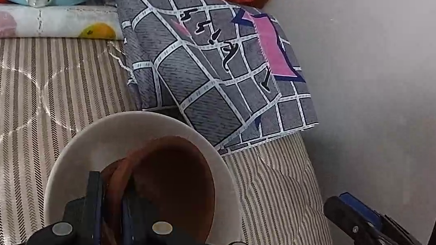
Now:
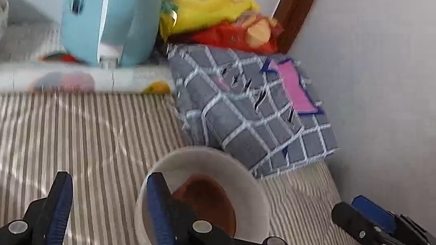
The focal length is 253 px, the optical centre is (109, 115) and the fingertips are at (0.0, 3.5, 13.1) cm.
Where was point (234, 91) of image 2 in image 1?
[198, 40]
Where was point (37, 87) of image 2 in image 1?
out of view
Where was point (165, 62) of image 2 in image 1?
[112, 2]
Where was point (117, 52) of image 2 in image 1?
out of view
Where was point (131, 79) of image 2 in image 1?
[64, 19]
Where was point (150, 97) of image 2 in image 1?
[89, 43]
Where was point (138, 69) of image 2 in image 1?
[75, 7]
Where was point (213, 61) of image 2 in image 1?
[172, 2]
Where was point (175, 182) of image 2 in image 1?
[112, 156]
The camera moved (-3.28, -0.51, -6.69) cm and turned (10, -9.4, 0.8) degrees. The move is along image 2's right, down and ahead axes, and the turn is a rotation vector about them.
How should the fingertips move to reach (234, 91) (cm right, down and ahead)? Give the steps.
Same point in image 1: (198, 40)
Lens distortion: too large to triangulate
Depth: about 29.5 cm
Right of the camera: about 15.9 cm
Down from the camera: about -3.1 cm
From the fingertips = (right, down, depth) - fingertips = (15.9, -3.1, 29.5) - (0.0, 3.5, 13.1) = (15.9, -6.6, 16.4) cm
Between the fingers? no
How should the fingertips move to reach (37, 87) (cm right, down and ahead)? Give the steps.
Same point in image 1: out of view, so can't triangulate
Depth: about 29.6 cm
Right of the camera: about -8.7 cm
Down from the camera: about -3.4 cm
From the fingertips = (right, down, depth) - fingertips = (-8.7, -3.4, 29.6) - (0.0, 3.5, 13.1) = (-8.7, -6.9, 16.5) cm
Between the fingers? no
